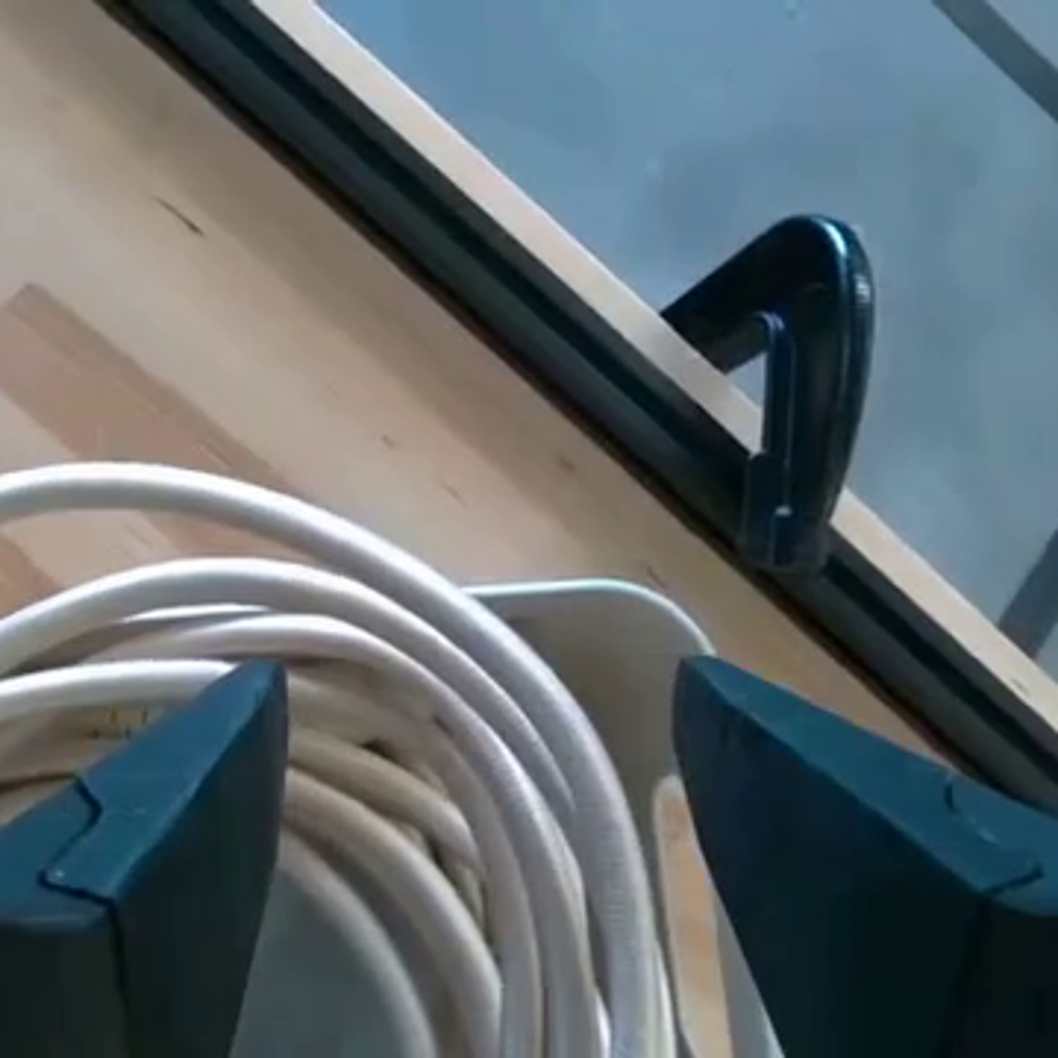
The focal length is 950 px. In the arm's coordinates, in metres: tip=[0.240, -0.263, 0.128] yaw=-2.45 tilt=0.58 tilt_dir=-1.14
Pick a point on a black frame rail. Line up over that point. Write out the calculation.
Black frame rail: pixel (627, 383)
Spot straight below the gripper: (437, 699)
Offset right in the picture ≈ 0.071 m
Offset up in the picture ≈ 0.087 m
Picture right, in the arm's axes = (cos(yaw), sin(yaw)) = (cos(-2.45), sin(-2.45)) = (-0.770, -0.638)
Picture up, in the arm's axes = (-sin(yaw), cos(yaw)) = (0.638, -0.770)
Move = offset right × picture right + offset up × picture up = 0.071 × (-0.770, -0.638) + 0.087 × (0.638, -0.770) = (0.001, -0.112) m
New position = tip + move = (0.240, -0.263) + (0.001, -0.112) = (0.241, -0.375) m
Length of the move = √(0.001² + (-0.112)²) = 0.112 m
Lined up before the move (within 0.02 m)? 0.112 ≥ 0.02, so no
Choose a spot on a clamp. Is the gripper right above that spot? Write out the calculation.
Clamp: pixel (800, 371)
Spot straight below the gripper: (437, 699)
Offset right in the picture ≈ 0.115 m
Offset up in the picture ≈ 0.088 m
Picture right, in the arm's axes = (cos(yaw), sin(yaw)) = (cos(-2.45), sin(-2.45)) = (-0.770, -0.638)
Picture up, in the arm's axes = (-sin(yaw), cos(yaw)) = (0.638, -0.770)
Move = offset right × picture right + offset up × picture up = 0.115 × (-0.770, -0.638) + 0.088 × (0.638, -0.770) = (-0.032, -0.141) m
New position = tip + move = (0.240, -0.263) + (-0.032, -0.141) = (0.208, -0.404) m
Length of the move = √((-0.032)² + (-0.141)²) = 0.145 m
Lined up (within 0.02 m)? 0.145 ≥ 0.02, so no
